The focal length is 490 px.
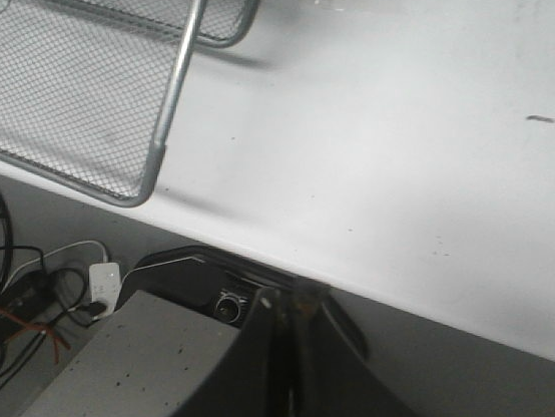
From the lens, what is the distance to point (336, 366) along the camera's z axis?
0.08 metres

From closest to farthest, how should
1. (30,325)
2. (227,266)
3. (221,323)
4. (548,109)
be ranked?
1. (548,109)
2. (221,323)
3. (227,266)
4. (30,325)

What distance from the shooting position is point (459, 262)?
12.12 inches

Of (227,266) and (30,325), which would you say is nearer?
(227,266)

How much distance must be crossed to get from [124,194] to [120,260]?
99.8cm

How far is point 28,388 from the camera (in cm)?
131.3

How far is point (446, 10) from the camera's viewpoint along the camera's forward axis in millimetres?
301

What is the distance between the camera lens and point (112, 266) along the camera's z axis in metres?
1.19

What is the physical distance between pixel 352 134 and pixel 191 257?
785 mm

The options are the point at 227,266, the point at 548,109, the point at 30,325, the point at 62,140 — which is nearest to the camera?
the point at 548,109

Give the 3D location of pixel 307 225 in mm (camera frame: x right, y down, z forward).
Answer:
(20, 11, 330)

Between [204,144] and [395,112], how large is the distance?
130mm

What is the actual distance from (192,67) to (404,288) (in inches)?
8.08

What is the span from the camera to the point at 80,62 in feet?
1.18

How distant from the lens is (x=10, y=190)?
4.126ft

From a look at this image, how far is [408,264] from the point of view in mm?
315

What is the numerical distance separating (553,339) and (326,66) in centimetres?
21.7

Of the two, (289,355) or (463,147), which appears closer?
(289,355)

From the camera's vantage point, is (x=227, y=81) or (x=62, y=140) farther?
(x=62, y=140)

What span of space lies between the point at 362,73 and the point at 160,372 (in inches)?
24.42

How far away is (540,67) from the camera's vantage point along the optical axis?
0.955 feet

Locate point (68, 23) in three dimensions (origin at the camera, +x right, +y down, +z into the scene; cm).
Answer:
(-15.3, -13.5, 36.0)

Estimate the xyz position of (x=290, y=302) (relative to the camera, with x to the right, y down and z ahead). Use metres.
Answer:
(0.003, 0.019, 0.103)
